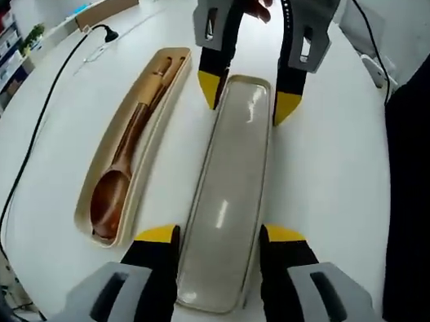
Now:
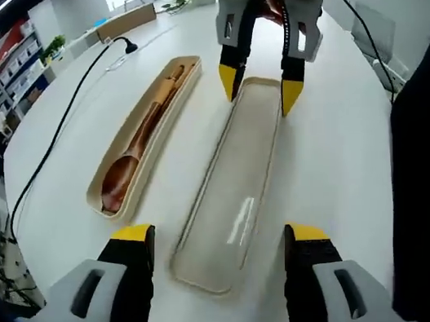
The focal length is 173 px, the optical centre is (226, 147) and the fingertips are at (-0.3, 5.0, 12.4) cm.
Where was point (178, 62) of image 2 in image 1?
[164, 54]
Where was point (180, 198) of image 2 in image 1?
[173, 217]
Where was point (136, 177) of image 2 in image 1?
[131, 192]
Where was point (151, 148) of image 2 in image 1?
[143, 158]
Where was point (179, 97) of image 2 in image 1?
[170, 95]
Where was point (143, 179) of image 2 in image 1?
[137, 195]
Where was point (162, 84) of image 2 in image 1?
[148, 80]
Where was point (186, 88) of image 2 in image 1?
[176, 85]
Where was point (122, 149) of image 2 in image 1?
[107, 162]
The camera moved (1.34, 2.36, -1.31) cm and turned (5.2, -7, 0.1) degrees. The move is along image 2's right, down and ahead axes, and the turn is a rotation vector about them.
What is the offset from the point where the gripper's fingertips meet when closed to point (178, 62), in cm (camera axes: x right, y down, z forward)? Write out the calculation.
Match in image 1: (164, 54)
Lens distortion: too large to triangulate
Depth by eye ~ 24.2 cm
Right of the camera ~ -7.6 cm
Down from the camera ~ -13.5 cm
From the fingertips = (right, down, depth) - fingertips = (-7.6, -13.5, 24.2) - (-0.3, 5.0, 12.4) = (-7.3, -18.5, 11.8) cm
Would closing now pinch that exact spot? no
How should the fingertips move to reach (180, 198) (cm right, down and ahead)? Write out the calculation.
Match in image 1: (173, 217)
Lens distortion: small
Without the rotation = (173, 217) rotated by (-5.2, 7, -0.1) degrees = (194, 234)
Parallax in y = 234 - 198 = 36 px
Pixels from centre = 234 - 147 = 87 px
Depth = (focal length * move down - pixels from centre * move ahead) / parallax = (173 * 2.36 - 87 * (-1.31)) / 36 = (408.28 - (-113.97)) / 36 = 522.25 / 36 = 14.5 cm
Right of the camera ~ -4.0 cm
Down from the camera ~ 4.5 cm
From the fingertips = (right, down, depth) - fingertips = (-4.0, 4.5, 14.5) - (-0.3, 5.0, 12.4) = (-3.7, -0.5, 2.1) cm
Would closing now pinch that exact spot? no
